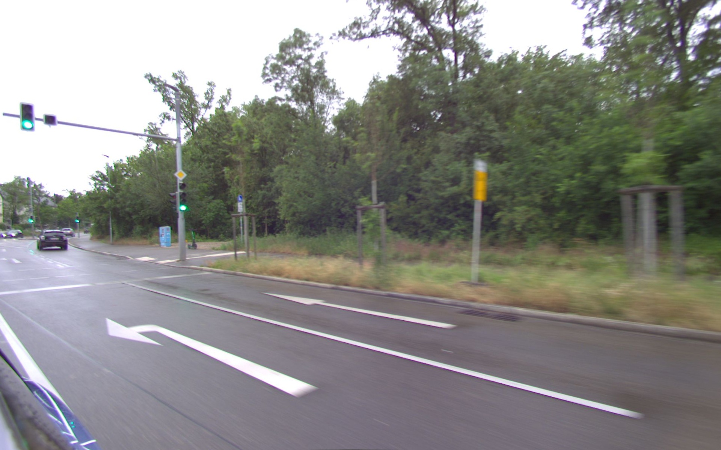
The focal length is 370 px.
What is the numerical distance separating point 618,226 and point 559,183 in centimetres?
223

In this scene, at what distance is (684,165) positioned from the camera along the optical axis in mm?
11601

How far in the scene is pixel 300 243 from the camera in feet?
63.7

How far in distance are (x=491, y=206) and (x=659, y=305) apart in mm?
9956

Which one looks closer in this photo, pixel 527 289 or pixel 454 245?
pixel 527 289

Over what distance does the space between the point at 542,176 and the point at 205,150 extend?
39548mm

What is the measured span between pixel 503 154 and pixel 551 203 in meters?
4.38

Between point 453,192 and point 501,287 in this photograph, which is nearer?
point 501,287

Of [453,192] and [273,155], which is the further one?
[273,155]

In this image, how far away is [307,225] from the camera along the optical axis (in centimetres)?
2181

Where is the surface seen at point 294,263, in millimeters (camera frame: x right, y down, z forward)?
(-1856, 1168, 11479)

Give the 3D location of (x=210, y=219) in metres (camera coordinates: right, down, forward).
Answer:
(-12.93, -0.35, 33.50)

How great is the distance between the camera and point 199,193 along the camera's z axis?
126 ft

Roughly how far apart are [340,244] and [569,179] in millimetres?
9715

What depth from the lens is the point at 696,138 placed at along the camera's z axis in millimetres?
11394

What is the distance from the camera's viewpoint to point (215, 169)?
42.9 m

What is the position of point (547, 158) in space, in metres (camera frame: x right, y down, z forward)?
(7.24, -2.37, 14.10)

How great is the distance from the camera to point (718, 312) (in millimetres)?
5113

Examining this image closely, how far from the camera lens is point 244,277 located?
12.1m

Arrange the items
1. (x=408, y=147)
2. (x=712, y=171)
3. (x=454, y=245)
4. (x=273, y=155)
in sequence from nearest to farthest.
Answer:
(x=712, y=171), (x=454, y=245), (x=408, y=147), (x=273, y=155)

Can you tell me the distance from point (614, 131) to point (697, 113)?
107 inches

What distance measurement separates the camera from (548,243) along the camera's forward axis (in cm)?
1272

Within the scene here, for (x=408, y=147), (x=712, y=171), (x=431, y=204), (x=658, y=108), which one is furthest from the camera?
(x=408, y=147)
